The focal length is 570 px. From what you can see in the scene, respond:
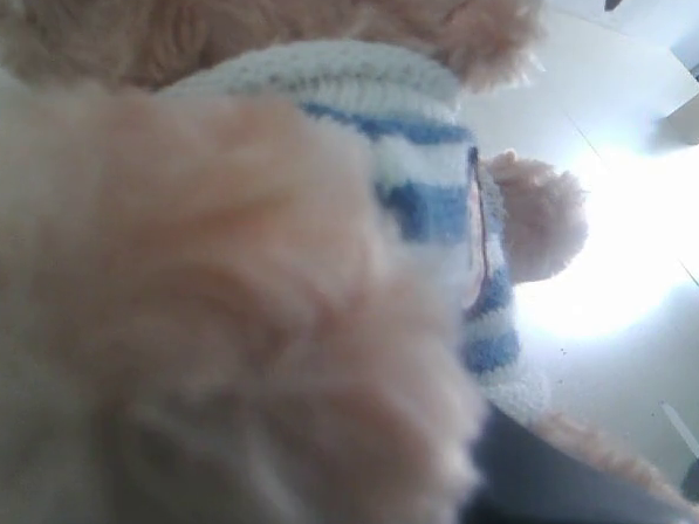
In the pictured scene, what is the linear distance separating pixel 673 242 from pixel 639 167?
0.527 ft

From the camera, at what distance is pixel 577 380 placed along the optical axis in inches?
18.83

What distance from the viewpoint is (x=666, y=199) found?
889 millimetres

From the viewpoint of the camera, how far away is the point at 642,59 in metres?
1.410

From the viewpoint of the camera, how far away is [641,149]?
0.967 meters

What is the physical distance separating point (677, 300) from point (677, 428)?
0.218 meters

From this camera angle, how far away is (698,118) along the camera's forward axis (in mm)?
1331

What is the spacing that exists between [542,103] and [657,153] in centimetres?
32.6

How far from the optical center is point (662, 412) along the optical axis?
526 millimetres

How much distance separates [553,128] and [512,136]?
13.1cm

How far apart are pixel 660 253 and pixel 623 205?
0.076m

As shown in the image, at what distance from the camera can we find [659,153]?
101.5 cm

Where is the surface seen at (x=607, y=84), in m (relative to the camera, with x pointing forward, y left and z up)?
(1.081, -0.482, 0.332)

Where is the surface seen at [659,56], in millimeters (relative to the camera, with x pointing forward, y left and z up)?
(1559, -837, 555)

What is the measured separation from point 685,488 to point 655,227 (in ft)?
1.343

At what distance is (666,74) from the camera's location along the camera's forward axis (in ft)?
4.857

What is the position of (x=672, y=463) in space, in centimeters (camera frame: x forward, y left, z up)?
(49.0, -26.8, -16.7)

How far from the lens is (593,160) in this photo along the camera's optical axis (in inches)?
31.40
